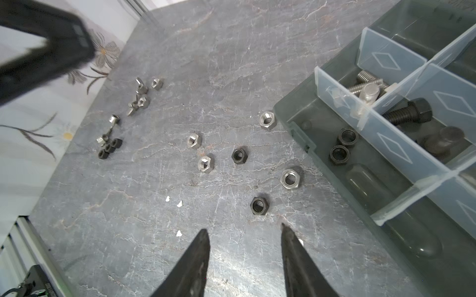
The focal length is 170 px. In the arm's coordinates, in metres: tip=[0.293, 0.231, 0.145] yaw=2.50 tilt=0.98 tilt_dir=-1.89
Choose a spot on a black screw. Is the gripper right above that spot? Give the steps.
Black screw: pixel (417, 112)
Spot straight below the gripper: (288, 231)
Error right in the image ≈ 0.149 m
Error up in the image ≈ 0.104 m
Image right, in the arm's axes = (cos(yaw), sin(yaw)) = (cos(2.50), sin(2.50)) = (-0.801, 0.598)
Image up, in the arm's axes = (-sin(yaw), cos(yaw)) = (-0.598, -0.801)
Move = error right · image right + error up · image up = 0.149 · (-0.801, 0.598) + 0.104 · (-0.598, -0.801) = (-0.182, 0.006) m
Target = tip + move = (0.293, 0.231) + (-0.182, 0.006) = (0.111, 0.237) m
Length of the move = √((-0.182)² + 0.006²) = 0.182 m
Lined up (within 0.02 m)? 0.182 ≥ 0.02, so no
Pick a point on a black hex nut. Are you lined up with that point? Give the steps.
Black hex nut: pixel (116, 143)
Spot straight below the gripper: (288, 231)
Error right in the image ≈ -0.370 m
Error up in the image ≈ 0.170 m
Image right, in the arm's axes = (cos(yaw), sin(yaw)) = (cos(2.50), sin(2.50)) = (-0.801, 0.598)
Image up, in the arm's axes = (-sin(yaw), cos(yaw)) = (-0.598, -0.801)
Move = error right · image right + error up · image up = -0.370 · (-0.801, 0.598) + 0.170 · (-0.598, -0.801) = (0.195, -0.357) m
Target = tip + move = (0.293, 0.231) + (0.195, -0.357) = (0.488, -0.126) m
Length of the move = √(0.195² + (-0.357)²) = 0.407 m
Lined up (within 0.02 m)? 0.407 ≥ 0.02, so no
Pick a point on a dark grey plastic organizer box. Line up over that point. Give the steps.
Dark grey plastic organizer box: pixel (420, 205)
Spot straight below the gripper: (288, 231)
Error right in the image ≈ 0.130 m
Error up in the image ≈ 0.021 m
Image right, in the arm's axes = (cos(yaw), sin(yaw)) = (cos(2.50), sin(2.50)) = (-0.801, 0.598)
Image up, in the arm's axes = (-sin(yaw), cos(yaw)) = (-0.598, -0.801)
Move = error right · image right + error up · image up = 0.130 · (-0.801, 0.598) + 0.021 · (-0.598, -0.801) = (-0.117, 0.061) m
Target = tip + move = (0.293, 0.231) + (-0.117, 0.061) = (0.176, 0.292) m
Length of the move = √((-0.117)² + 0.061²) = 0.132 m
Already lined up (within 0.02 m)? 0.132 ≥ 0.02, so no
